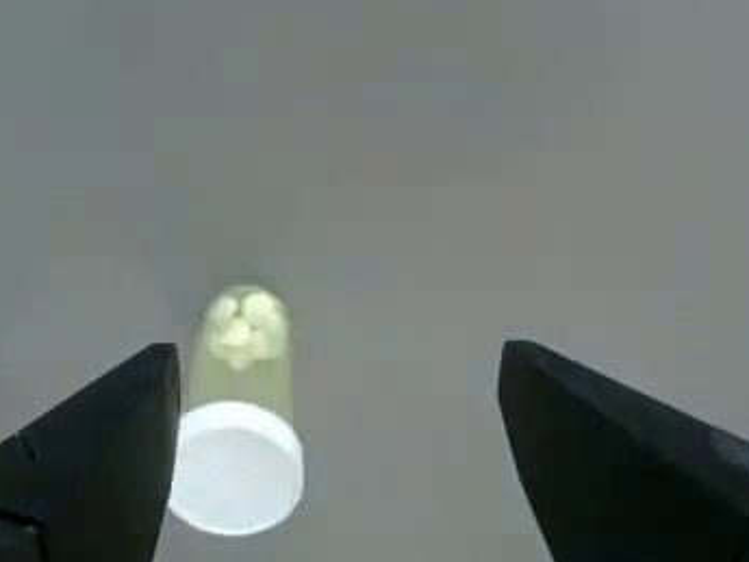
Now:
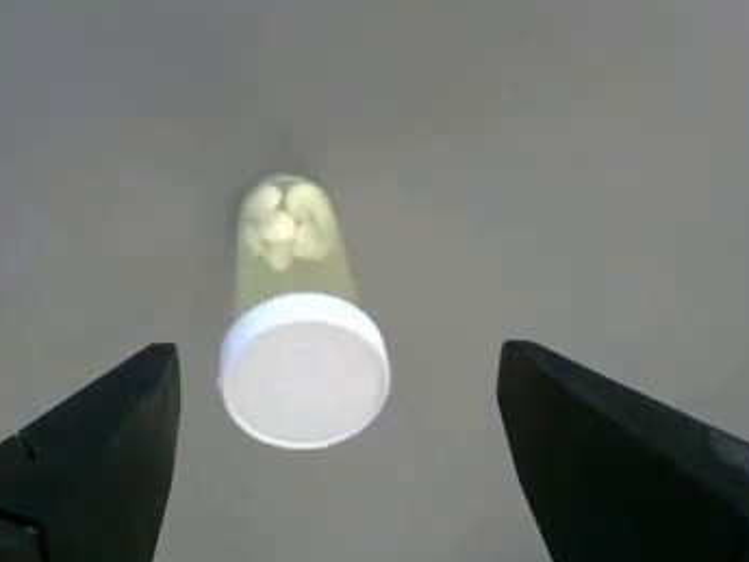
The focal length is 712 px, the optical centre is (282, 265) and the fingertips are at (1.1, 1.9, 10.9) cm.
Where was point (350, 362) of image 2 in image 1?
[270, 465]
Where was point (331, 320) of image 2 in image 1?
[255, 428]
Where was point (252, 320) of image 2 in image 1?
[192, 422]
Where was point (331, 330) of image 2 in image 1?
[254, 438]
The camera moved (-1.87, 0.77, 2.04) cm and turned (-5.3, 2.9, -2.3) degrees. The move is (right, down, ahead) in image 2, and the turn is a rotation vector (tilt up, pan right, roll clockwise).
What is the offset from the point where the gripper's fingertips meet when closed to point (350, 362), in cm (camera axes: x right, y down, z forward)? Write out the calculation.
In image 1: (270, 465)
Lens distortion: small
Corrected for the turn = (270, 465) rotated by (5.3, -2.9, 2.3) degrees = (228, 395)
Parallax in x = 228 - 350 = -122 px
Pixels from centre = 228 - 282 = -54 px
Depth = (focal length · move right - pixels from centre · move ahead) / parallax = (712 · (-1.87) - (-54) · 2.04) / (-122) = (-1331.44 - (-110.16)) / (-122) = -1221.28 / (-122) = 10.0 cm
Right of the camera = (x - centre x) · depth / focal length = (350 - 282) · 10.0 / 712 = 1.0 cm
Down from the camera = (y - centre y) · depth / focal length = (362 - 265) · 10.0 / 712 = 1.4 cm
From the fingertips = (right, down, depth) - fingertips = (1.0, 1.4, 10.0) - (1.1, 1.9, 10.9) = (-0.1, -0.5, -0.9) cm
Between the fingers? yes
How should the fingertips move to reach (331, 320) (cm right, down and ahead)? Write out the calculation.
In image 1: (255, 428)
Lens distortion: small
Corrected for the turn = (255, 428) rotated by (5.3, -2.9, 2.3) degrees = (214, 358)
Parallax in x = 214 - 331 = -117 px
Pixels from centre = 214 - 282 = -68 px
Depth = (focal length · move right - pixels from centre · move ahead) / parallax = (712 · (-1.87) - (-68) · 2.04) / (-117) = (-1331.44 - (-138.72)) / (-117) = -1192.72 / (-117) = 10.2 cm
Right of the camera = (x - centre x) · depth / focal length = (331 - 282) · 10.2 / 712 = 0.7 cm
Down from the camera = (y - centre y) · depth / focal length = (320 - 265) · 10.2 / 712 = 0.8 cm
From the fingertips = (right, down, depth) - fingertips = (0.7, 0.8, 10.2) - (1.1, 1.9, 10.9) = (-0.4, -1.1, -0.7) cm
Between the fingers? maybe
